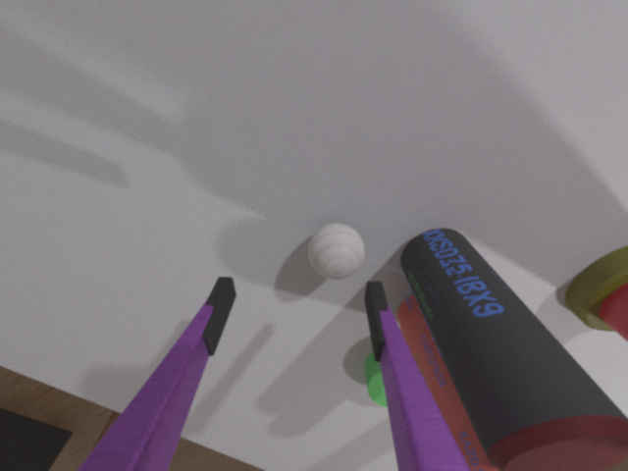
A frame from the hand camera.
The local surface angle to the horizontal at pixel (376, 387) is 0 deg.
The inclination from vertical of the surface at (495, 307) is 0 deg.
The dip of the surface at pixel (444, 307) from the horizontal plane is 90 deg.
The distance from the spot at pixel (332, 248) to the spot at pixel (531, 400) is 112 millimeters.
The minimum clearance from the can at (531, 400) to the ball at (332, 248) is 36 millimeters.
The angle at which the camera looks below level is 57 deg.
